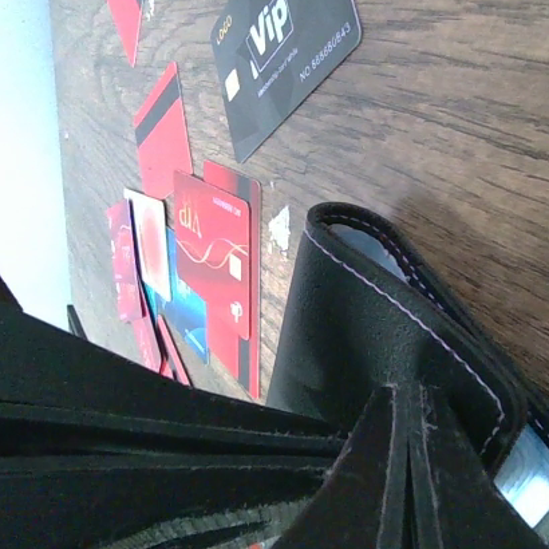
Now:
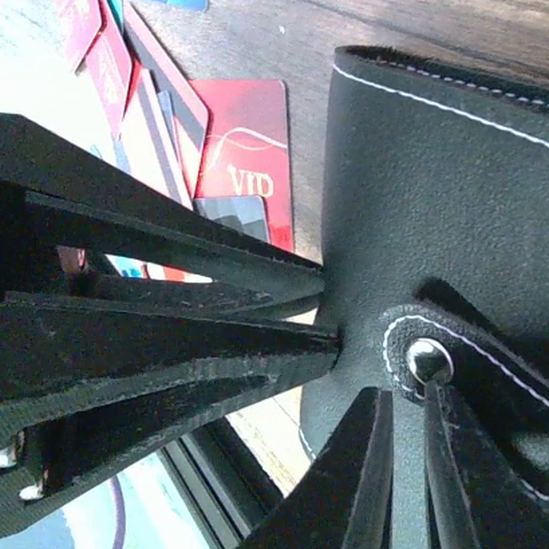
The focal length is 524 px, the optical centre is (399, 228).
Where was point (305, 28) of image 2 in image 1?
hidden
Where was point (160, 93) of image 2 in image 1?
hidden
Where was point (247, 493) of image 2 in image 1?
out of view
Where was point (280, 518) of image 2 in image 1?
on the gripper
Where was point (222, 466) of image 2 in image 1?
out of view
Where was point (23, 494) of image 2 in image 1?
out of view
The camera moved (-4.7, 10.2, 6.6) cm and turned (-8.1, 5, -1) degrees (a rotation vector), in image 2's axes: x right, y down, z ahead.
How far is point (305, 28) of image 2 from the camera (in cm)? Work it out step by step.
Same point in image 1: hidden, so can't triangulate
Depth ~ 13.8 cm
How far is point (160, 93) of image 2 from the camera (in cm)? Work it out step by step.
Same point in image 1: hidden, so can't triangulate
Depth ~ 21.3 cm
